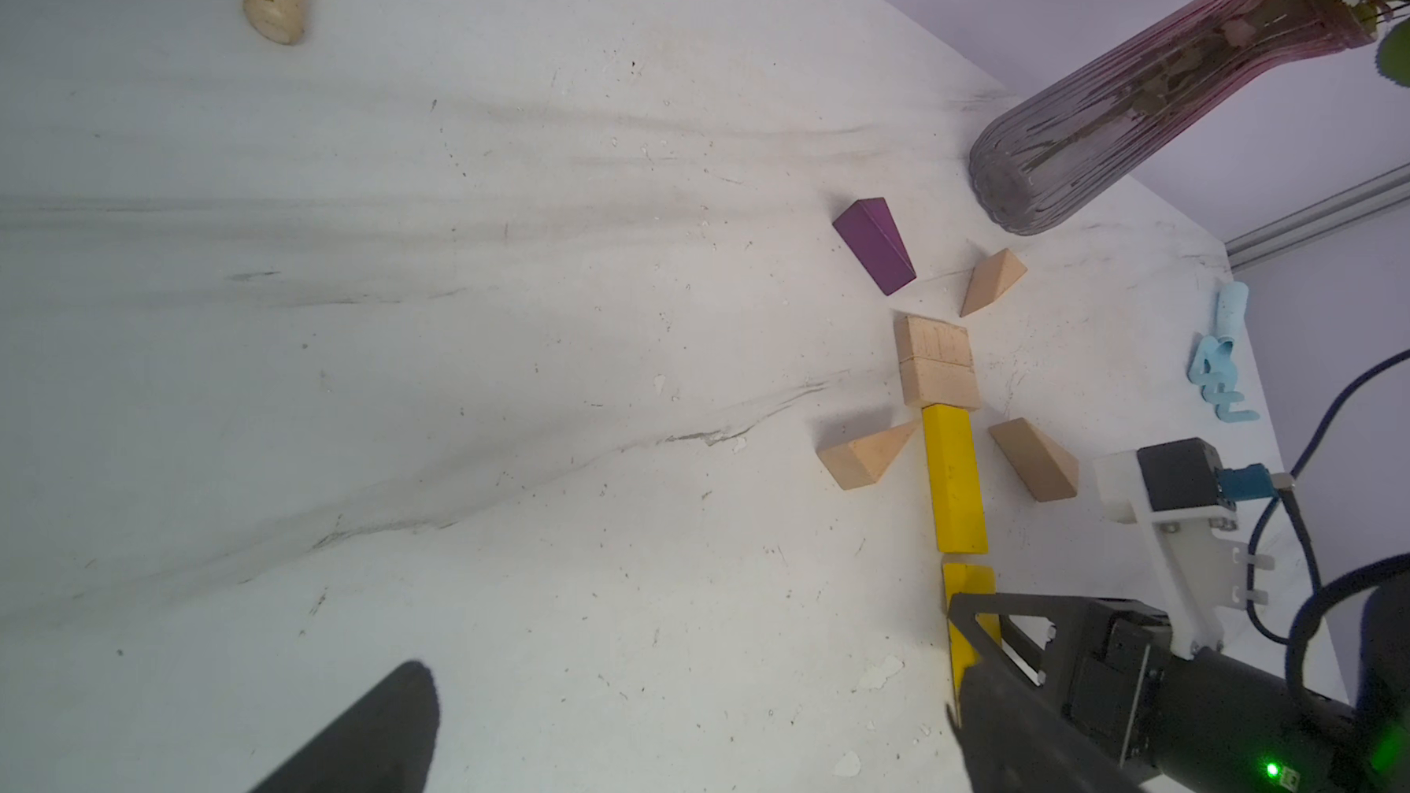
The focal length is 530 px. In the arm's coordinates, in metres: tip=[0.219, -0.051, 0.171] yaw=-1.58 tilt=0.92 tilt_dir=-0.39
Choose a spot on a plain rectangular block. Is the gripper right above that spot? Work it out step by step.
Plain rectangular block: at (938, 384)
Where the gripper would land: (547, 643)
Offset right in the image ≈ 0.240 m
Offset up in the image ≈ 0.143 m
Image right, in the arm's axes = (cos(yaw), sin(yaw)) = (cos(-1.58), sin(-1.58)) = (-0.009, -1.000)
Image up, in the arm's axes = (-sin(yaw), cos(yaw)) = (1.000, -0.009)
Move = offset right * image right + offset up * image up = 0.240 * (-0.009, -1.000) + 0.143 * (1.000, -0.009) = (0.141, -0.241) m
Goal = tip + move = (0.219, -0.051) + (0.141, -0.241) = (0.360, -0.292) m
Length of the move = sqrt(0.141^2 + (-0.241)^2) = 0.279 m
Lined up (within 0.02 m)? 0.279 >= 0.02, so no
